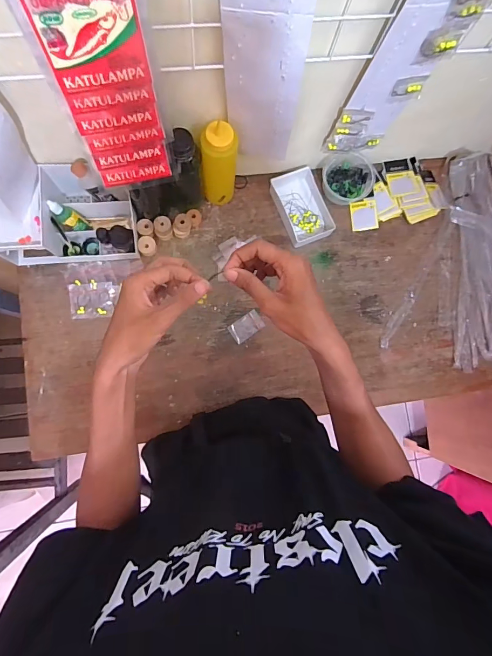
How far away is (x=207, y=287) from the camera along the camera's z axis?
394mm

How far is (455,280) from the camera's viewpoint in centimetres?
74.6

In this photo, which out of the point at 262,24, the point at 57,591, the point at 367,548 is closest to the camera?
the point at 367,548

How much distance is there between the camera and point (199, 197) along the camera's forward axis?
696 mm

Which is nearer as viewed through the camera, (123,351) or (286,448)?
(123,351)

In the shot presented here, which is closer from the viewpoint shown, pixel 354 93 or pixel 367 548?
pixel 367 548

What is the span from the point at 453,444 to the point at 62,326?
111.0 cm

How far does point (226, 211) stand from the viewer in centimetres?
74.4

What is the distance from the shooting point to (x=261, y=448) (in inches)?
18.47

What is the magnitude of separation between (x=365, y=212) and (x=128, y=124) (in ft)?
1.57

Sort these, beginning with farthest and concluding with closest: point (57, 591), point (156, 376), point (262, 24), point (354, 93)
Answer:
point (156, 376), point (354, 93), point (262, 24), point (57, 591)

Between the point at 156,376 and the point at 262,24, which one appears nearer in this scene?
the point at 262,24

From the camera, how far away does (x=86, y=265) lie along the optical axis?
0.70 meters

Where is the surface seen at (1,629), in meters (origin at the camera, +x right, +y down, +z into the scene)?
(-0.199, 0.246, 0.303)

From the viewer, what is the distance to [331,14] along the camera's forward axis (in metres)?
0.43

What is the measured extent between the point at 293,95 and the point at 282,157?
0.16 m

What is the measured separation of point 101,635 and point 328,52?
0.65 metres

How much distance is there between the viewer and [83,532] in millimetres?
400

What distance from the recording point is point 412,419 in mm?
1433

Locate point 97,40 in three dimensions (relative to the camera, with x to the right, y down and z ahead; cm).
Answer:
(-14.8, -28.6, 37.1)

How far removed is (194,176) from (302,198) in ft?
0.80

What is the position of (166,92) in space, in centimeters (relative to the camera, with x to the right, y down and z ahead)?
(-10.9, -32.4, 51.3)

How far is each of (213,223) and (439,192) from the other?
0.46 meters
